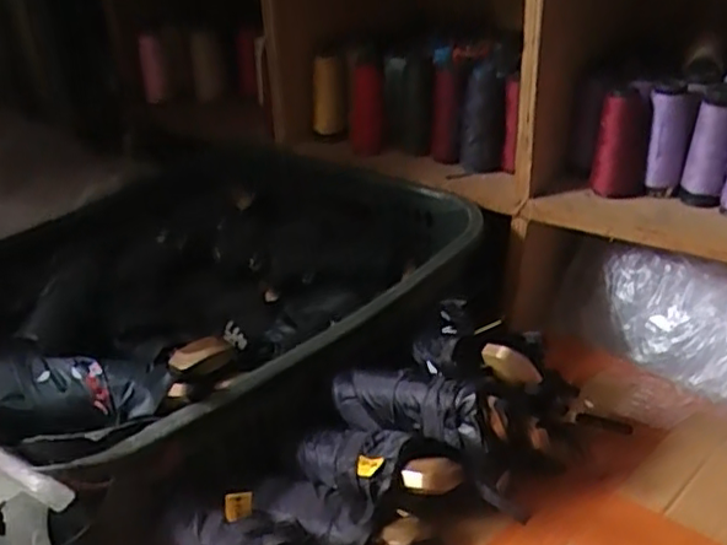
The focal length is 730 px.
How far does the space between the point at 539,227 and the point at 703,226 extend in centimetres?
16.9

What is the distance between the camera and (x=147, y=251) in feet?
2.648

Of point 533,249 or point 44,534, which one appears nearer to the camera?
point 44,534

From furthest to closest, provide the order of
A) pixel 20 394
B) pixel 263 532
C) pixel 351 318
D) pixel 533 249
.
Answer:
pixel 533 249, pixel 351 318, pixel 20 394, pixel 263 532

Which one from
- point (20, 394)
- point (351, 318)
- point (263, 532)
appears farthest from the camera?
point (351, 318)

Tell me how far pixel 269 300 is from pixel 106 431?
0.311 meters

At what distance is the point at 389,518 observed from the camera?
51.6 cm

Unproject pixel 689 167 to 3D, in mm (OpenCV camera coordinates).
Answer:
(336, -108, 746)

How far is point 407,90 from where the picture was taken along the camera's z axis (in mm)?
891

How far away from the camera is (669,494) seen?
558mm

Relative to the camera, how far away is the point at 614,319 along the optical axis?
85.8 cm

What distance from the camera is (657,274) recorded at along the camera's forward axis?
32.38 inches

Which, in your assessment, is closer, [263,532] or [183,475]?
[263,532]

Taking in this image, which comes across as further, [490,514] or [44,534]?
[490,514]

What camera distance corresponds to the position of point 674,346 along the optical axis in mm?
806

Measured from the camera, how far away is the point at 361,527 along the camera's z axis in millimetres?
500

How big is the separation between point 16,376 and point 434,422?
0.982ft

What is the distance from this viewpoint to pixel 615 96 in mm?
743

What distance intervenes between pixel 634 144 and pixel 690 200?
0.083m

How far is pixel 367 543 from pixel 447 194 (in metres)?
0.433

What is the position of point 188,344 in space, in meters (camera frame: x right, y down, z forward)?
(-0.144, 0.059, 0.609)

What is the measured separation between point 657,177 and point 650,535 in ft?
1.271

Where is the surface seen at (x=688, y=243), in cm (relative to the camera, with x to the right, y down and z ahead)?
(31.4, -2.8, 70.0)
